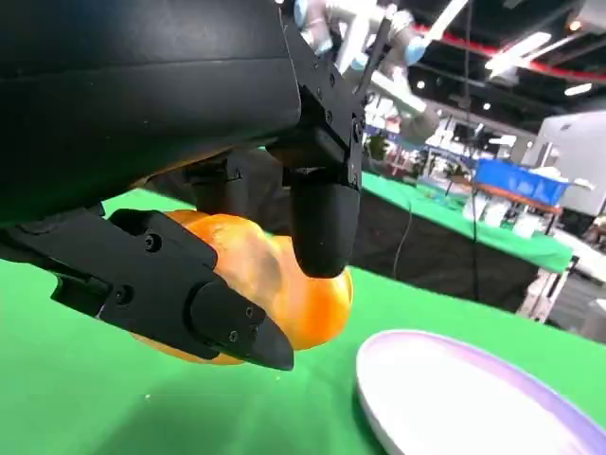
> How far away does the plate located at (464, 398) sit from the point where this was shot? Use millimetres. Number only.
306
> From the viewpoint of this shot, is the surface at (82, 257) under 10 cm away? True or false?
True
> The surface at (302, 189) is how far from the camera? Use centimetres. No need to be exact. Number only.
13
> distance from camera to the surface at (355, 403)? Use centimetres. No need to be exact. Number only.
27
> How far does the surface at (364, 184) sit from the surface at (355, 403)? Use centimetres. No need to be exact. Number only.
81
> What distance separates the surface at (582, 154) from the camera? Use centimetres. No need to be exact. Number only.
128
